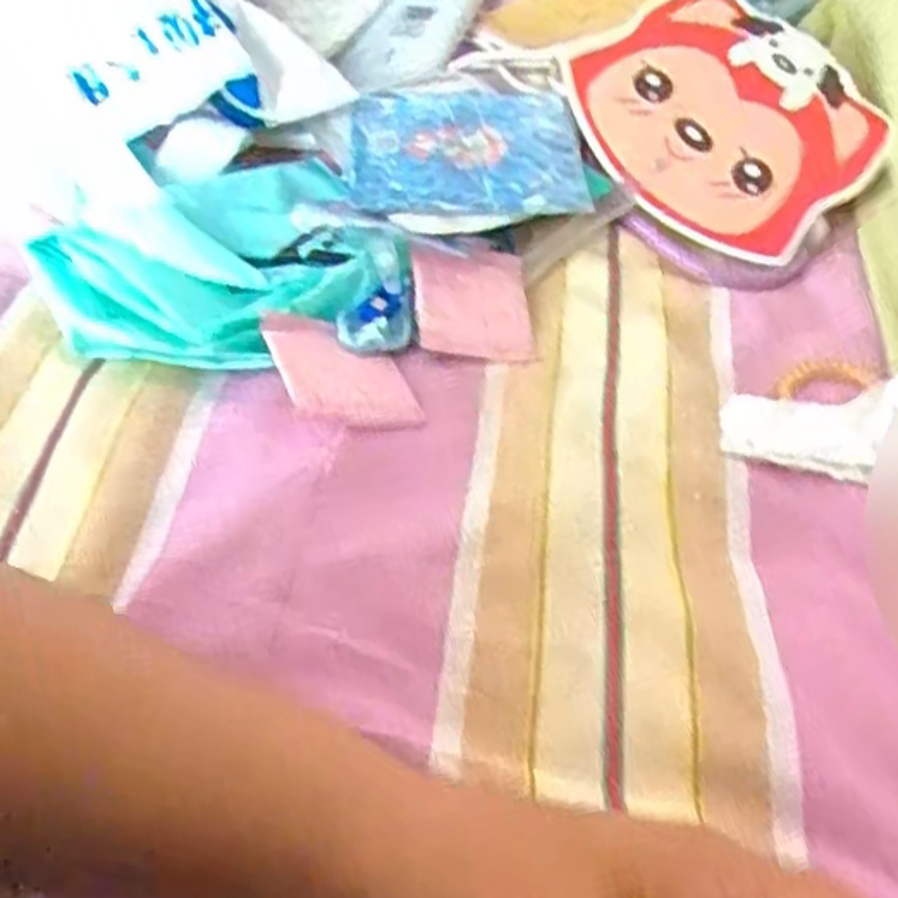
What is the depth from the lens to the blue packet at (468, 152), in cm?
55.1
